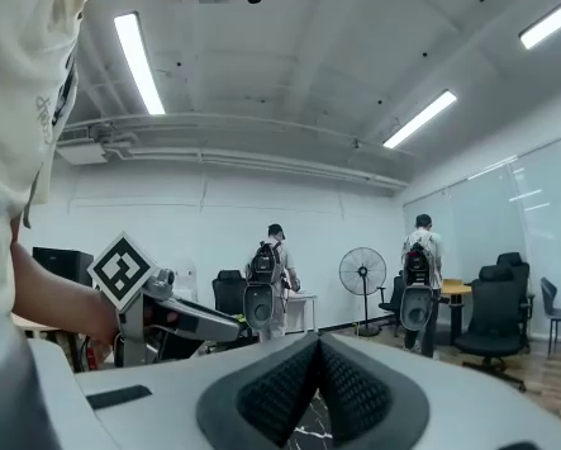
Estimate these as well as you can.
Query: Could you figure out which of pixel (144, 270) and pixel (337, 242) is farther away?
Result: Pixel (337, 242), it's more distant.
Query: distance from pixel (213, 199) to pixel (470, 128)? Use metres.
Result: approx 4.21 m
Query: Out of pixel (453, 211) and pixel (157, 204), which is closer in?
Result: That would be pixel (453, 211).
Query: What's the camera depth reading for pixel (357, 91)? Use metres.
Result: Estimated at 2.50 m.
